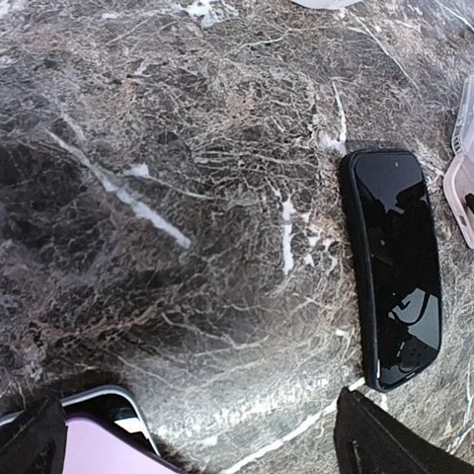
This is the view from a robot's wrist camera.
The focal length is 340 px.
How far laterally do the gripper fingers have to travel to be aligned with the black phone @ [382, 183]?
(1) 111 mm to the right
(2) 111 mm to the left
(1) 111 mm to the right
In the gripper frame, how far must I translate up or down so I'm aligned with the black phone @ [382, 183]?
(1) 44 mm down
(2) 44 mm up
(2) 44 mm up
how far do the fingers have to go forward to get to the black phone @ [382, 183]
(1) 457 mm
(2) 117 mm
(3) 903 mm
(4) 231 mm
(2) 117 mm
